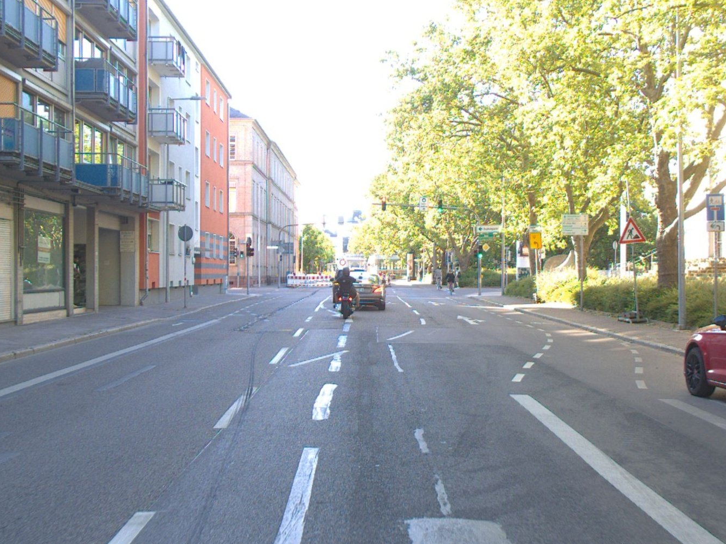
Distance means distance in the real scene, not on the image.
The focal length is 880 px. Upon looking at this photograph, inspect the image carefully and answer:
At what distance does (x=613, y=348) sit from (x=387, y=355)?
203 inches

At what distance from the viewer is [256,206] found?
77.7 meters

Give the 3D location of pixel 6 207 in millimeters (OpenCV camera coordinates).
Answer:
(-8919, -1534, 22065)

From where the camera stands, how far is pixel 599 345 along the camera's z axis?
18.7m

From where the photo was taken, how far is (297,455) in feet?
24.1

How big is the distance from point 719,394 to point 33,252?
21.4 m

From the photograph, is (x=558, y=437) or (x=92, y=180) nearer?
(x=558, y=437)

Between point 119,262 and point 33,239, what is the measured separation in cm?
820

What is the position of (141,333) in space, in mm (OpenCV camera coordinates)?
(-5688, 1507, 22601)

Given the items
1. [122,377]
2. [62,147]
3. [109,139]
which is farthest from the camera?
[109,139]

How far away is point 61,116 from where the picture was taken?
26326mm

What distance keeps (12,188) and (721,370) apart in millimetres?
18050

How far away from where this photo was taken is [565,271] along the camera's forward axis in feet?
132

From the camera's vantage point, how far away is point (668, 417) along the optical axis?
31.1ft

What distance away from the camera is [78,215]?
29256mm

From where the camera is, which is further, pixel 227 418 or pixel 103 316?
pixel 103 316

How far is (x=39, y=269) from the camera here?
1050 inches

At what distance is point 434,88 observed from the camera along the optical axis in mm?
40534

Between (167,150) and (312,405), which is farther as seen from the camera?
(167,150)

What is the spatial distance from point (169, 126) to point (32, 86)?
486 inches

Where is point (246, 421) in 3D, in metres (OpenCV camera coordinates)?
(-1.18, 1.44, 8.88)

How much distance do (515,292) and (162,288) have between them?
65.5 ft

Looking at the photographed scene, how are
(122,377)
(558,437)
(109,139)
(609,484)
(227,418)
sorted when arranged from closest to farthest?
(609,484) < (558,437) < (227,418) < (122,377) < (109,139)
